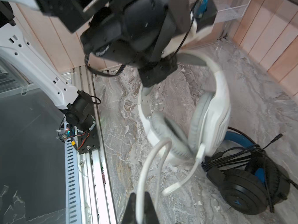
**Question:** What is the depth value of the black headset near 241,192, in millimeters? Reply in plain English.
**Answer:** Measured from the camera, the black headset near 241,192 is 339 mm away.

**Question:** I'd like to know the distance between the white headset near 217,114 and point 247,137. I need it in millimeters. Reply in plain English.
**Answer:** Point 247,137 lies at a distance from the white headset near 217,114 of about 297 mm.

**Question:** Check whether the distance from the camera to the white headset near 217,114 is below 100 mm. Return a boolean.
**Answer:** false

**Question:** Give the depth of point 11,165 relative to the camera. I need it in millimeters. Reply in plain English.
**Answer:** Looking through the camera, point 11,165 is about 449 mm away.

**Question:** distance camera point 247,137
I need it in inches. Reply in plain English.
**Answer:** In camera coordinates, point 247,137 has a depth of 18.4 in.

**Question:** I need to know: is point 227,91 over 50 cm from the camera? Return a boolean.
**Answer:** false

